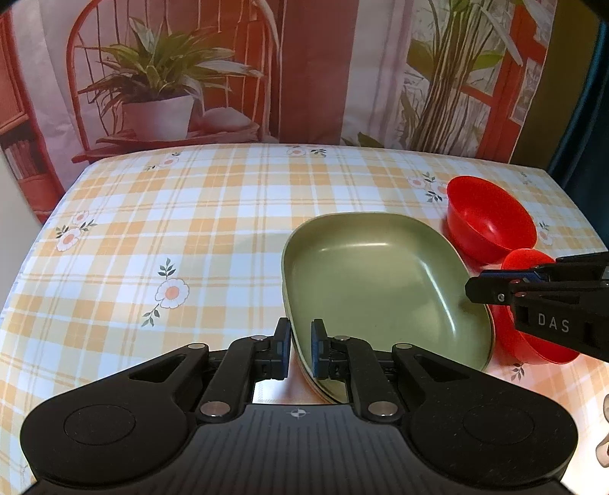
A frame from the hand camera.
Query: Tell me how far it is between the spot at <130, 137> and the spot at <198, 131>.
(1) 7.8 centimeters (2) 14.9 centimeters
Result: (2) 14.9 centimeters
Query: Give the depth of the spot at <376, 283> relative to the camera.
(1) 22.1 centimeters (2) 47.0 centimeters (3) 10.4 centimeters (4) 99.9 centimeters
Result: (1) 22.1 centimeters
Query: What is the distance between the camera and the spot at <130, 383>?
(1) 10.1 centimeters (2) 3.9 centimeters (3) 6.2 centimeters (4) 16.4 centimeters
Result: (3) 6.2 centimeters
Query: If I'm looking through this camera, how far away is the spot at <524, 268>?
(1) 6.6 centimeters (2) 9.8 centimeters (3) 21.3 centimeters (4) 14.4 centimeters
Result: (3) 21.3 centimeters
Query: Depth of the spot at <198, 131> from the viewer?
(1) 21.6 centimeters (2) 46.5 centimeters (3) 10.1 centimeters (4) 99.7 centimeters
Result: (2) 46.5 centimeters
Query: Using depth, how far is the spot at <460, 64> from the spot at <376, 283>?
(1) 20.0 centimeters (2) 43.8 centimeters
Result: (2) 43.8 centimeters
